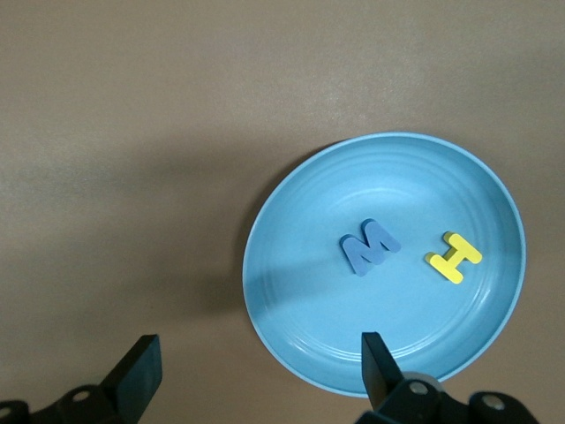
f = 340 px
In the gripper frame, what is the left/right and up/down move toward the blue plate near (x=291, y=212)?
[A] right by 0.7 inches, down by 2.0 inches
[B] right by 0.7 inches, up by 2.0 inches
B
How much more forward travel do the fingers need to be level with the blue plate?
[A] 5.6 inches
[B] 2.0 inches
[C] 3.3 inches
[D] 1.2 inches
C
